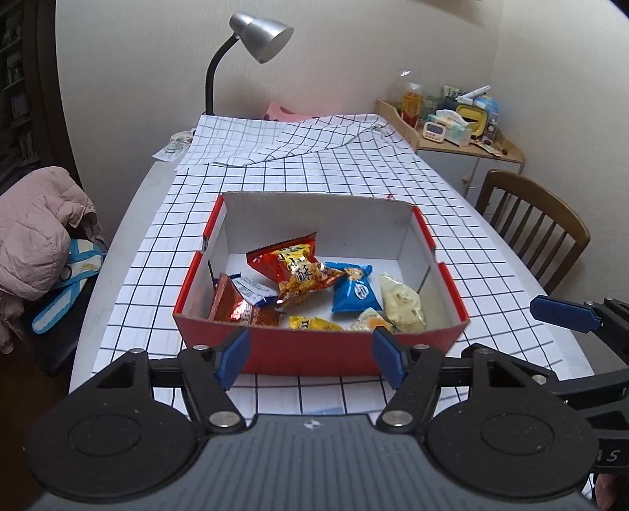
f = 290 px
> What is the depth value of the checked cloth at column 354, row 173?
~706 mm
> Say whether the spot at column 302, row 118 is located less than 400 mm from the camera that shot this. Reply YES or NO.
NO
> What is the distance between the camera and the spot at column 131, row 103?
~819 mm
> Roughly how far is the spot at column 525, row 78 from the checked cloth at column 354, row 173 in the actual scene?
~1004 mm
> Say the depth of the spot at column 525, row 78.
~824 mm
